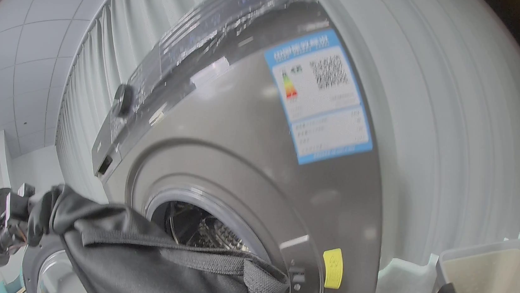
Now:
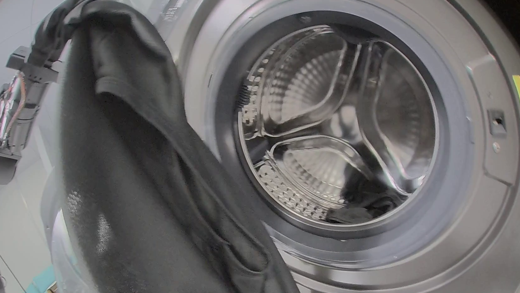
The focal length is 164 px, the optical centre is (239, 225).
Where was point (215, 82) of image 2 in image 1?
[150, 214]
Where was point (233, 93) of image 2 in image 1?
[164, 212]
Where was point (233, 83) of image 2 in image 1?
[163, 210]
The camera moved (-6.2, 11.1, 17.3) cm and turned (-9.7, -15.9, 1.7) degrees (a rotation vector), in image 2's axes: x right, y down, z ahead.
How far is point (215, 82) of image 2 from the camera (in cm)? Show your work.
Same point in image 1: (150, 214)
Lens distortion: too large to triangulate
Estimated depth ≈ 17.0 cm
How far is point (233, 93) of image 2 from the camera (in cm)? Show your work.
Same point in image 1: (164, 212)
Lens distortion: too large to triangulate
Estimated depth ≈ 20.6 cm
